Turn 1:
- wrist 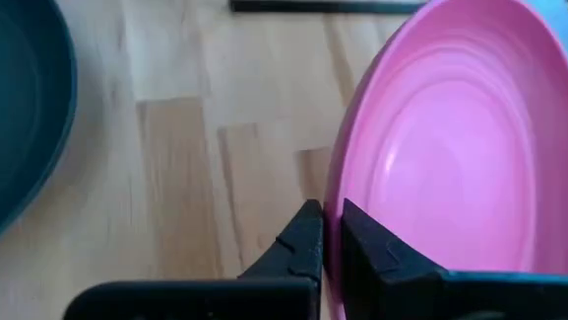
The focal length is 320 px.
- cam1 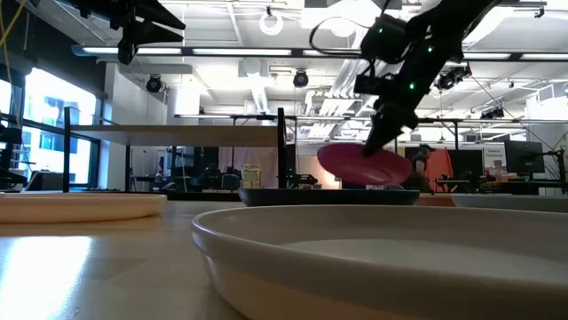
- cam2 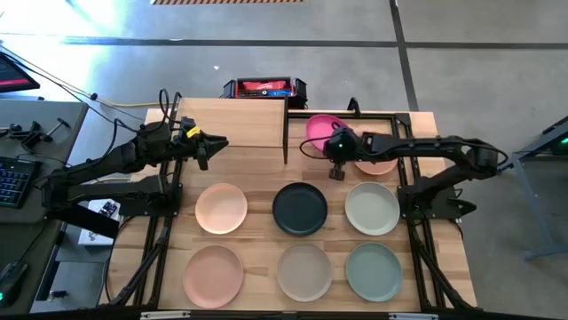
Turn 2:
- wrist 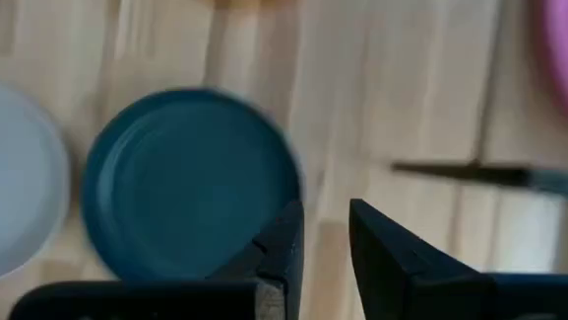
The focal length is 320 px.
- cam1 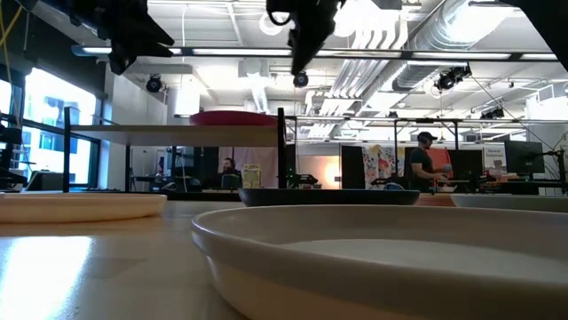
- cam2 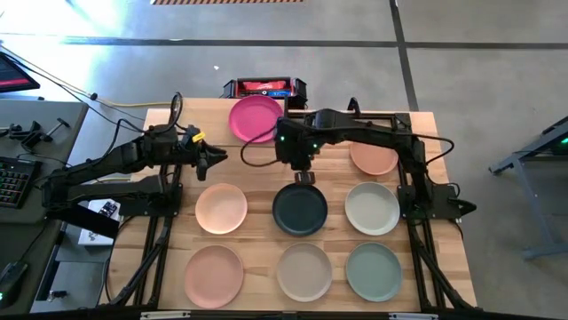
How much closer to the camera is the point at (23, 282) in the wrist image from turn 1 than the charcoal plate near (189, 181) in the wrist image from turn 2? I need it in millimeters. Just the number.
148

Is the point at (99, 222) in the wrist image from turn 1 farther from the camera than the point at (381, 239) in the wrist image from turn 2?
Yes.

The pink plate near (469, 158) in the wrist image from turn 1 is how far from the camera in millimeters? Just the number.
150

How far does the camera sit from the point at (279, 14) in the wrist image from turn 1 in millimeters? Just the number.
231

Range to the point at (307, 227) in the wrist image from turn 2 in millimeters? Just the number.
320

